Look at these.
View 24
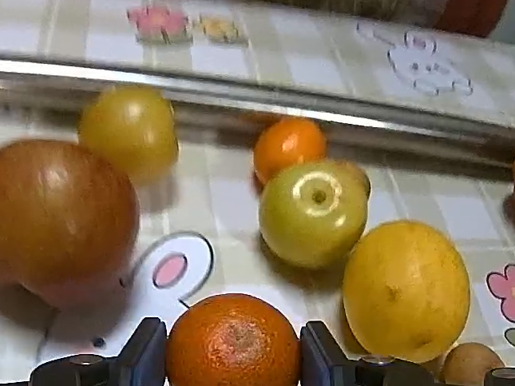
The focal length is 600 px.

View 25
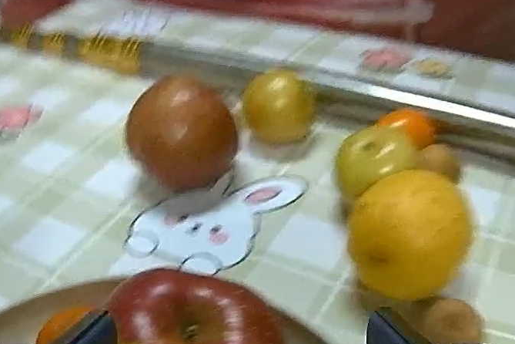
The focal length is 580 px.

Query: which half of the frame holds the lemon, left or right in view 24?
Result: right
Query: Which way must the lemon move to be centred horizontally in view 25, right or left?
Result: left
